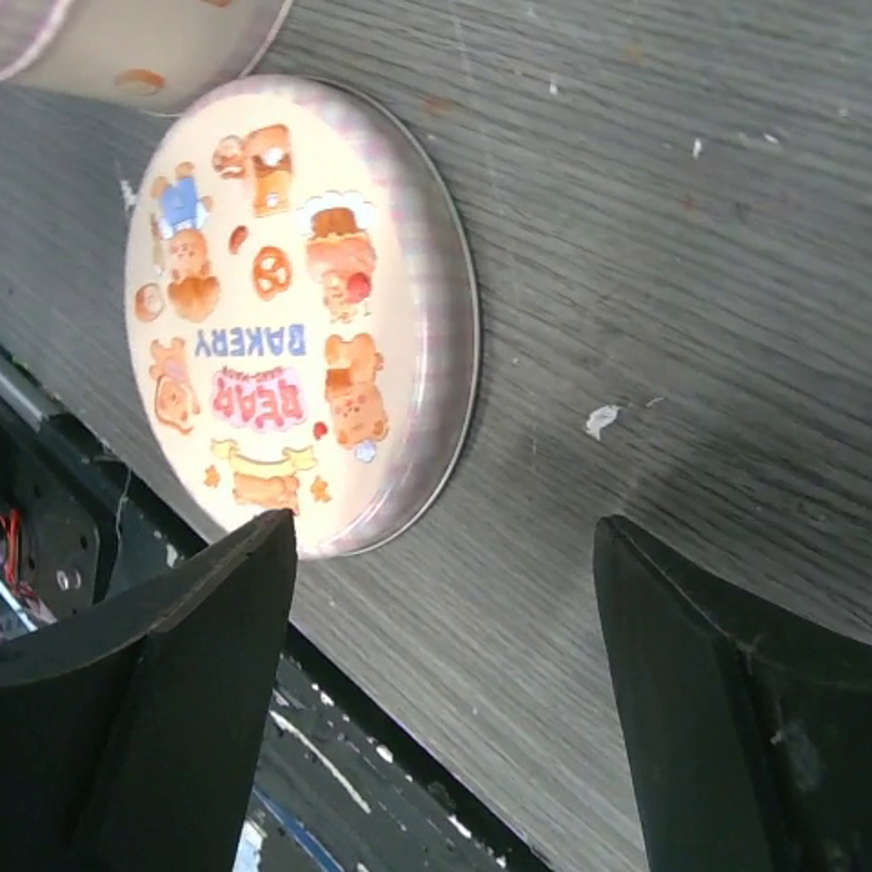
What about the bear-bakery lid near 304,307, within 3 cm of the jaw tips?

No

